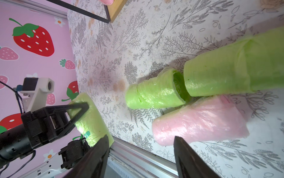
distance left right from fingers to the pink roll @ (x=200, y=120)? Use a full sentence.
Centering the tool tip on the pink roll @ (x=200, y=120) calls for a sideways translation of 80mm to the right.
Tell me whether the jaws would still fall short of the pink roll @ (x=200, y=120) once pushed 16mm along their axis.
Yes
